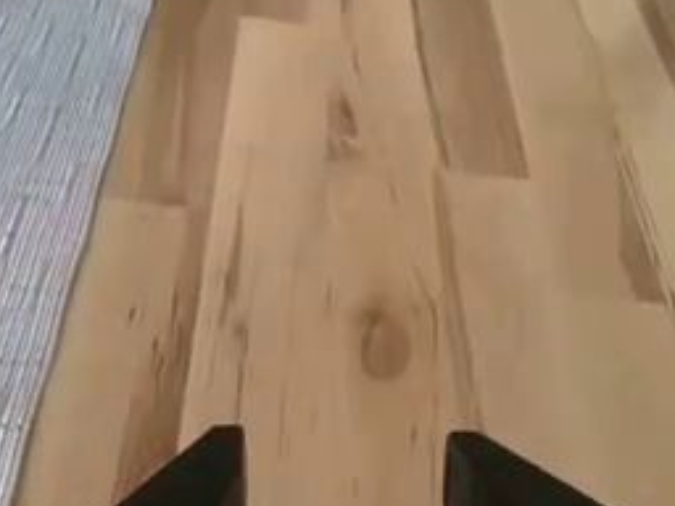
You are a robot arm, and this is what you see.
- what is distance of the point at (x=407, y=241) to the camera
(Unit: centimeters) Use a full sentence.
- The distance between the camera and the point at (x=407, y=241) comes out to 33.7 cm.
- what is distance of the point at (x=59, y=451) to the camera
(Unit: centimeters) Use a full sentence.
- The distance between the camera and the point at (x=59, y=451) comes out to 24.5 cm.
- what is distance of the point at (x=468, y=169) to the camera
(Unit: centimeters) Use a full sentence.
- The distance between the camera and the point at (x=468, y=169) comes out to 37.6 cm.
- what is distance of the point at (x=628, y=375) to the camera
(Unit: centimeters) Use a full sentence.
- The distance between the camera and the point at (x=628, y=375) comes out to 30.5 cm.
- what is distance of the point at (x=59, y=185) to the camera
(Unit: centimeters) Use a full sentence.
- The distance between the camera and the point at (x=59, y=185) comes out to 32.7 cm.
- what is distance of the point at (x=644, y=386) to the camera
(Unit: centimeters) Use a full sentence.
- The distance between the camera and the point at (x=644, y=386) comes out to 30.2 cm.
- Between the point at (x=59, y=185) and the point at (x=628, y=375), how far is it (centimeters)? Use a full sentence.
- As the crow flies, the point at (x=628, y=375) to the point at (x=59, y=185) is 22.2 cm.
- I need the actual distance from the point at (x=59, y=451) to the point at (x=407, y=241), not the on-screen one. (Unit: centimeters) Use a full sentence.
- From the point at (x=59, y=451) to the point at (x=407, y=241) it is 15.6 cm.
